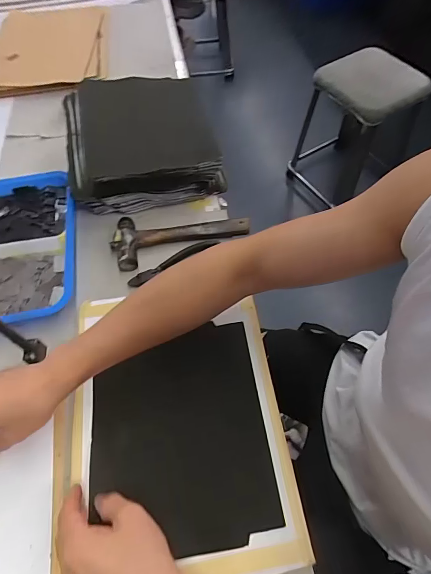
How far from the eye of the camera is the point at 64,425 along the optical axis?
1.439 ft

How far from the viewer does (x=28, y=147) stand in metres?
0.733

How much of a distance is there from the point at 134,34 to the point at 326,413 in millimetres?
914

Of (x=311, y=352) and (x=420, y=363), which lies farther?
(x=311, y=352)

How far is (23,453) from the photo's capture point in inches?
17.13

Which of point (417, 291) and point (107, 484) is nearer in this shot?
point (417, 291)

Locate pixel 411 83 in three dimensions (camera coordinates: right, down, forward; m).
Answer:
(0.607, -0.631, 1.137)

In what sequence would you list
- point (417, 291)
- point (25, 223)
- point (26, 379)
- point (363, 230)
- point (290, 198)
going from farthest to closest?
point (290, 198), point (25, 223), point (26, 379), point (363, 230), point (417, 291)

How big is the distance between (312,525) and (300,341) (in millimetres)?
313

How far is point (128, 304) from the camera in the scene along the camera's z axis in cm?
41.1

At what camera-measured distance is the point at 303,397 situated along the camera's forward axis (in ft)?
2.351

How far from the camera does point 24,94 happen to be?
78.9cm

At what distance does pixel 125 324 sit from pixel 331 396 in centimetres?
34.4

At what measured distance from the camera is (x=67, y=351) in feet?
1.300

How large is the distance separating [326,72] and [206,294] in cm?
110.7

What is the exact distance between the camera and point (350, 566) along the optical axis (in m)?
0.539

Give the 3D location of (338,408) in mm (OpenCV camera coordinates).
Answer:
(181, 179, 543)

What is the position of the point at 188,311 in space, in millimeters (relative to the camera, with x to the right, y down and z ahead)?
(-31, 28, 420)

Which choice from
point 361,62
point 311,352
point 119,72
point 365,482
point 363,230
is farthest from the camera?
point 361,62

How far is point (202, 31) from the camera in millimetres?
1764

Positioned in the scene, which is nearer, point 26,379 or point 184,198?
point 26,379

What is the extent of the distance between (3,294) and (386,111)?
1144 mm

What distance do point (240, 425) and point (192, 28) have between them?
1.795m
